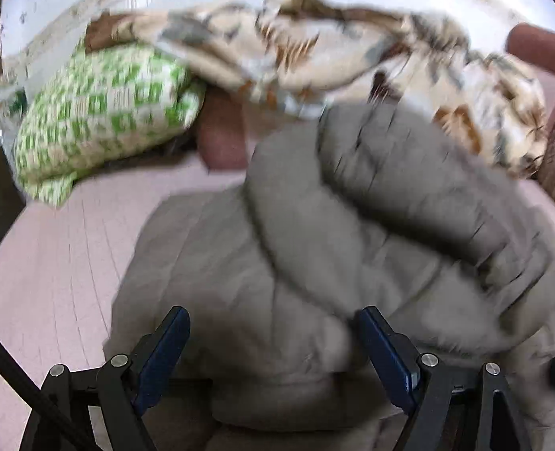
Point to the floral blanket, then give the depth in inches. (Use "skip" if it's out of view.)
(316, 44), 13.7in

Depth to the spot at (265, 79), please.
The z-distance from the camera to the spot at (265, 79) is 12.2in.

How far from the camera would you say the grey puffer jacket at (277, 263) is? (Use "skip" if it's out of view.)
The distance from the camera to the grey puffer jacket at (277, 263) is 5.4in.

